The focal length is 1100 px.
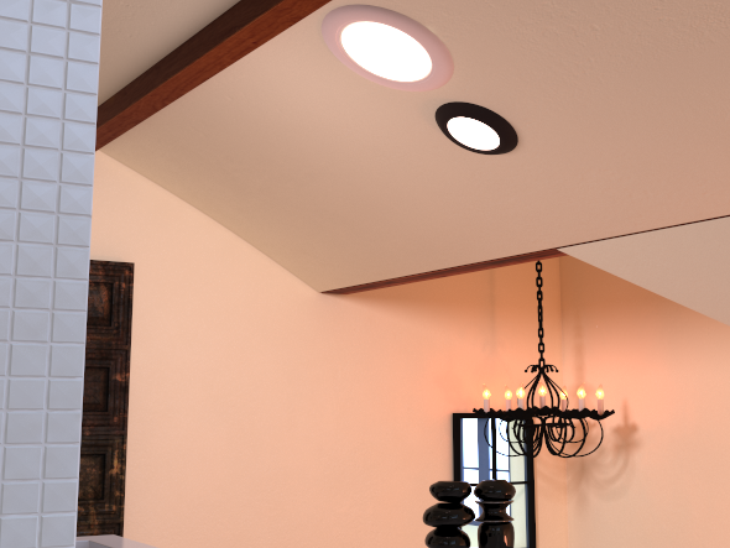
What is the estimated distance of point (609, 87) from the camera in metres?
2.57

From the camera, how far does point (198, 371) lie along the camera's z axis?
434cm

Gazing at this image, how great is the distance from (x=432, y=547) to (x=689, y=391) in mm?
1887

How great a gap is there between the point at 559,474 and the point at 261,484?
1.56 meters

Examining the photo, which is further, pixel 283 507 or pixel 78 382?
pixel 283 507

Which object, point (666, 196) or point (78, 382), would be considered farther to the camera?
point (666, 196)

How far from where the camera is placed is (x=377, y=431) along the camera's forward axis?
186 inches

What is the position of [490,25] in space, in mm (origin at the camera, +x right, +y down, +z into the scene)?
(293, -581, 2545)

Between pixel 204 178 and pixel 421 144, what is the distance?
1189 mm

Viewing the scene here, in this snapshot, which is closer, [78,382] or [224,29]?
[78,382]

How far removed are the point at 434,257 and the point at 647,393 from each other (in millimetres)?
1525

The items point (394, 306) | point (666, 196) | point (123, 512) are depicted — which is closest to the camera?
point (666, 196)

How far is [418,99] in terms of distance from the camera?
2971mm

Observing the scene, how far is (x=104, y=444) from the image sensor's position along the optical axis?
4.05m

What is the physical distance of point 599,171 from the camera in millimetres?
2906

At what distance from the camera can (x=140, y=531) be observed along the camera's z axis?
4.16m

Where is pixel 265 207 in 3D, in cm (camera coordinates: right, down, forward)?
(-37, -25, 410)

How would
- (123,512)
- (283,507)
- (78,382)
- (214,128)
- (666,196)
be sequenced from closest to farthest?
1. (78,382)
2. (666,196)
3. (214,128)
4. (123,512)
5. (283,507)

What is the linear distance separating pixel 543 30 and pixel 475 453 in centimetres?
285

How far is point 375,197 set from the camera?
363cm

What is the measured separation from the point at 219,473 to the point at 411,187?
5.11 feet

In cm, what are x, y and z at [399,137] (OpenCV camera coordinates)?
(10, -40, 321)

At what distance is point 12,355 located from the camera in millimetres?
582
